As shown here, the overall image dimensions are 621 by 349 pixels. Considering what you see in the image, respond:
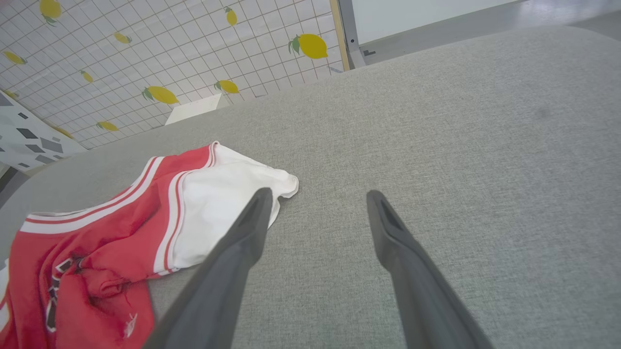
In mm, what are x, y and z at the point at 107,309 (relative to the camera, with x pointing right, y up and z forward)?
(-171, -114, 191)

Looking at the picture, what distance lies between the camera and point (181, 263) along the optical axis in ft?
0.66

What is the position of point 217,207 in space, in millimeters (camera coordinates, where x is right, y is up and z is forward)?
(-88, -32, 220)

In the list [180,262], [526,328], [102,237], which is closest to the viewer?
[526,328]

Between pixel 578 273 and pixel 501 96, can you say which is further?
pixel 501 96

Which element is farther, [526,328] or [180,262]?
[180,262]

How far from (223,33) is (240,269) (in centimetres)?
83.1

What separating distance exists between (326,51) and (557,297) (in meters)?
0.80

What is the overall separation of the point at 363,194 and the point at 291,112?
16.1cm

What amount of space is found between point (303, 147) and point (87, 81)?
102.4 cm

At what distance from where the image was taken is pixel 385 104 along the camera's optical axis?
26.9 cm

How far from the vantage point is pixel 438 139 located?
21.9 cm

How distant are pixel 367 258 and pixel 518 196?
0.392 feet

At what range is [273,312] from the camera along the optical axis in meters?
0.17

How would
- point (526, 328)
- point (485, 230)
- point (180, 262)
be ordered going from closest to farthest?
point (526, 328) → point (485, 230) → point (180, 262)

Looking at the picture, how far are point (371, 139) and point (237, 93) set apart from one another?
77.4cm

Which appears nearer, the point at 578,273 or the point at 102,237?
the point at 578,273

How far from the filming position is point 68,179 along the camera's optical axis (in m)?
0.39

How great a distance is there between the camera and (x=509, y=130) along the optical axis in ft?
0.68

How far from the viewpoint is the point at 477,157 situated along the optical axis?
198 millimetres

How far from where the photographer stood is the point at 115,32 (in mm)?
703

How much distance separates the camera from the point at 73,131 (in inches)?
39.29

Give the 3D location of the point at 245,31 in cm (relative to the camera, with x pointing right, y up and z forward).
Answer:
(-20.3, 42.8, 72.2)
